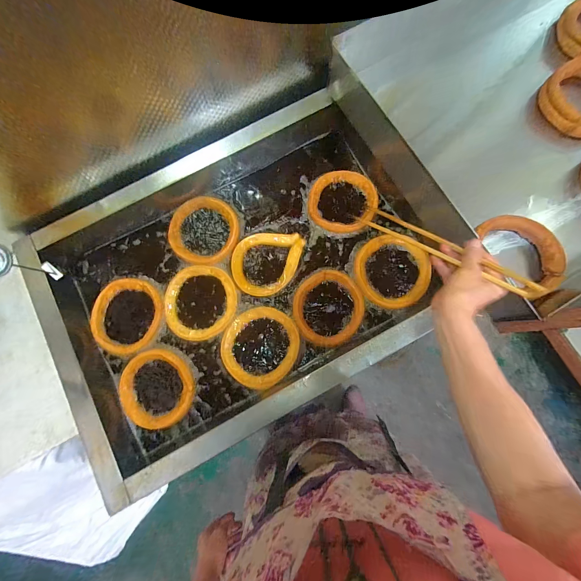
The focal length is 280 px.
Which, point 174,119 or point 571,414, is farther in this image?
point 571,414

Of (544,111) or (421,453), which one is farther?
(421,453)

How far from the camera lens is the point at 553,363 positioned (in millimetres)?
1130

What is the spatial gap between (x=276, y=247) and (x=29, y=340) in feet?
1.80

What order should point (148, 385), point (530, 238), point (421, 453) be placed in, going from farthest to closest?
1. point (421, 453)
2. point (148, 385)
3. point (530, 238)

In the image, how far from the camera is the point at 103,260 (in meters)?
0.66

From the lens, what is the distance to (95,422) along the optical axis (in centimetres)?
50.3

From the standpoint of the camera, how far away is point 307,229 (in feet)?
2.17

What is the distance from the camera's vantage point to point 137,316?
1.998ft

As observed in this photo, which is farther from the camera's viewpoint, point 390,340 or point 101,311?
point 101,311

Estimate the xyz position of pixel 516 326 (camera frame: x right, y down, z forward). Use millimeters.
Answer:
(949, 153, 1167)

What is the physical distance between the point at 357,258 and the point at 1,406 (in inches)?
31.38

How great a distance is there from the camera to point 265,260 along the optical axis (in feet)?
2.12

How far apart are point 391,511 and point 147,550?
5.459ft

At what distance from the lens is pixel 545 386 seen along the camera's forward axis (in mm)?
1177

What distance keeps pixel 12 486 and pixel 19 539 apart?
23.4cm

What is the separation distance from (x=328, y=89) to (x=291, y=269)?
40.8 centimetres

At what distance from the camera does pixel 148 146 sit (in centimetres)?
58.4

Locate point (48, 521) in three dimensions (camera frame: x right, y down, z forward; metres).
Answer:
(-0.609, 0.580, 0.698)

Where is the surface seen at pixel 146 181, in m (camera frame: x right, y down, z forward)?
(-0.324, -0.247, 0.627)

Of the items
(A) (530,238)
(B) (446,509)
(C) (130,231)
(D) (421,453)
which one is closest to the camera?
(B) (446,509)

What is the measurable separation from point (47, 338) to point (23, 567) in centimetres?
160.7

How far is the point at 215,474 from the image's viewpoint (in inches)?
51.88
